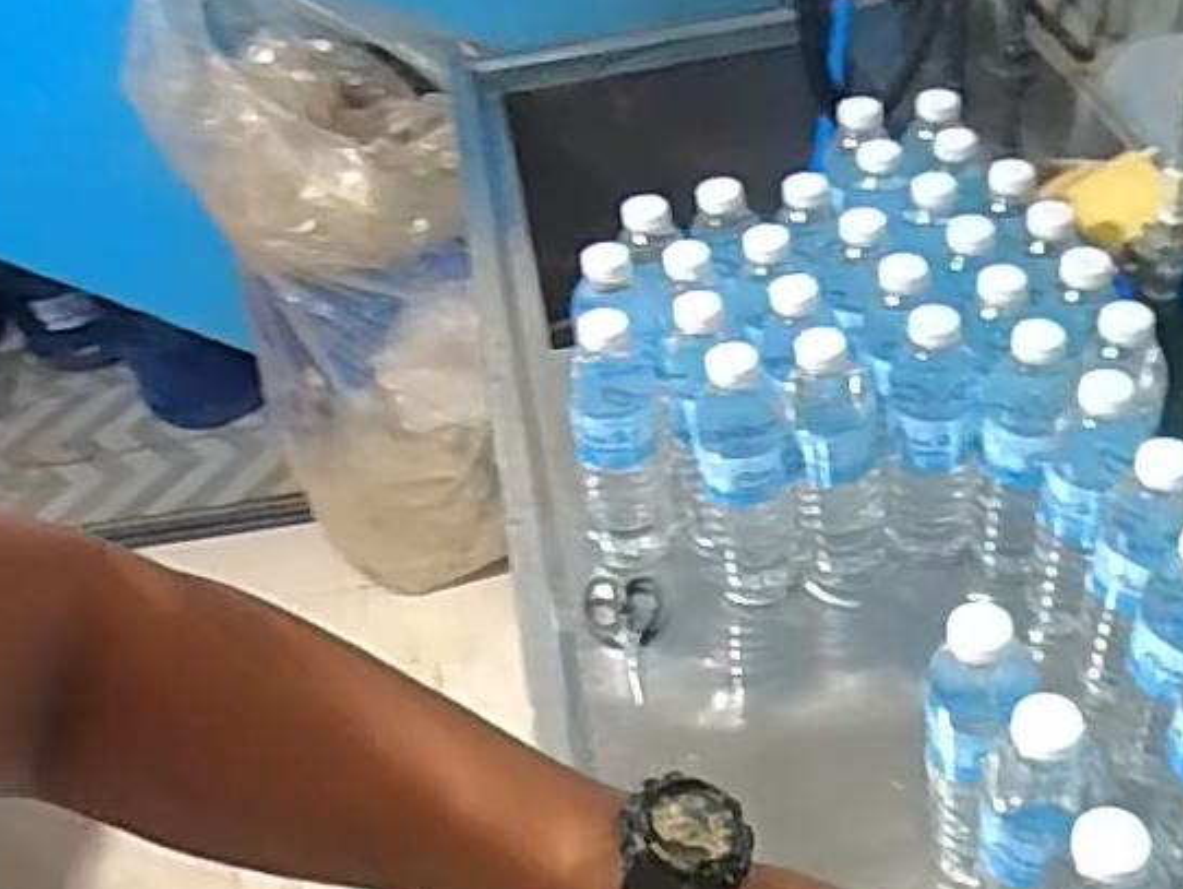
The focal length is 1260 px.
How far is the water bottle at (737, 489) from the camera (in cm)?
87.2
